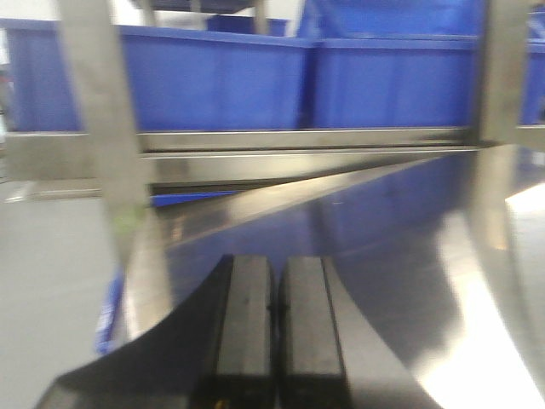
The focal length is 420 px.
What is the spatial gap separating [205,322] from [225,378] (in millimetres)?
15

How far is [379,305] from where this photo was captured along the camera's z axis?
340mm

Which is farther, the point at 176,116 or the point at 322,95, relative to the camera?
the point at 322,95

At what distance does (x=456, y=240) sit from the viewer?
1.407 ft

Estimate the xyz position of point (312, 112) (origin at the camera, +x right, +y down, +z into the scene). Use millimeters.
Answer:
(89, -130, 759)

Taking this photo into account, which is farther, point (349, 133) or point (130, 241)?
point (349, 133)

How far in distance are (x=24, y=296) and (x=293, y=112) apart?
1.606 m

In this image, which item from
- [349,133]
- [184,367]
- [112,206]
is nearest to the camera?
[184,367]

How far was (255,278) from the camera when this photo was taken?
0.330 ft

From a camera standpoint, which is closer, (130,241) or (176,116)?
(130,241)

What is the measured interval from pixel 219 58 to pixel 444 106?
0.410 m

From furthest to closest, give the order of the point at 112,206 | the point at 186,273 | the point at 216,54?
the point at 216,54 > the point at 112,206 > the point at 186,273

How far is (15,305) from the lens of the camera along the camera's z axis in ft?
5.654

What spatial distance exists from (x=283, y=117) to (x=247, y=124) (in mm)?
62

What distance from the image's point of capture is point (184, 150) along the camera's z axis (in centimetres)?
66.1

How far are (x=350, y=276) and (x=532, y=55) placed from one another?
630mm

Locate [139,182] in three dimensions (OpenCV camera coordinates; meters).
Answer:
(-0.178, -0.004, 0.608)

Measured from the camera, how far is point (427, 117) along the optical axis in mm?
762

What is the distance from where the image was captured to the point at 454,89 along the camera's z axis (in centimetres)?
75.3

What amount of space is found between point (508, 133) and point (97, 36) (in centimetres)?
65.6

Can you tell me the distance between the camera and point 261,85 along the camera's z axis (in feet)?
2.262

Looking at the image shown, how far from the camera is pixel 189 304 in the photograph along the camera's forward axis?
0.299 ft

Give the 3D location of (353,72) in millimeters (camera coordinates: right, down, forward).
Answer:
(154, -190, 716)
